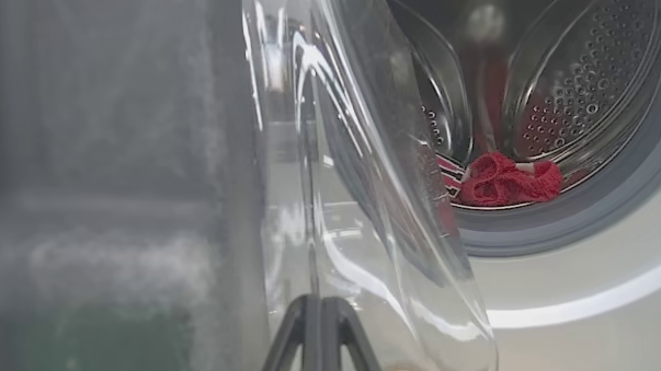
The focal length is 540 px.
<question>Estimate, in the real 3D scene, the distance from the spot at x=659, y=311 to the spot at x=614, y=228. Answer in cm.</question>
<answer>9.6 cm</answer>
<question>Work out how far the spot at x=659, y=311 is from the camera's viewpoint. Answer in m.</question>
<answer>0.495 m</answer>
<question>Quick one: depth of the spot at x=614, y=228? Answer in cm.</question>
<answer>48.3 cm</answer>
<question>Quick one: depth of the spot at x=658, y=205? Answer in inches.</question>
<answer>18.4 in</answer>
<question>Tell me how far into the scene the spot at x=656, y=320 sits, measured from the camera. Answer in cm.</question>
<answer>49.9 cm</answer>
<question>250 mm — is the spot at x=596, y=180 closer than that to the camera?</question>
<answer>nope</answer>
